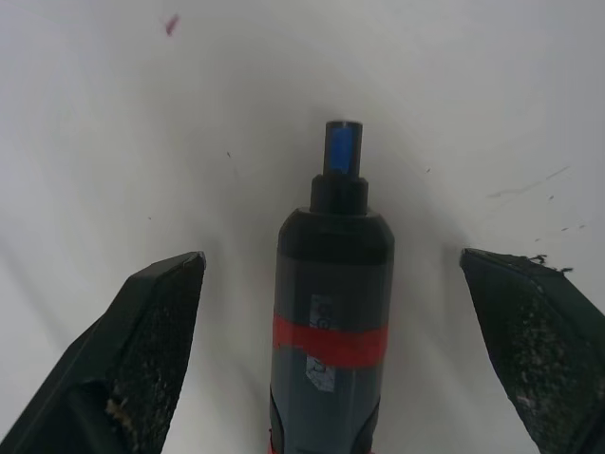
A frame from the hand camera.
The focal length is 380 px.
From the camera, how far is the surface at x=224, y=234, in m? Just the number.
0.125
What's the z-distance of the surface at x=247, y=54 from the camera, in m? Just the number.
0.114
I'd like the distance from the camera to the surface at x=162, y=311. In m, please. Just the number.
0.073
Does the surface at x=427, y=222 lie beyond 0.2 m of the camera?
no
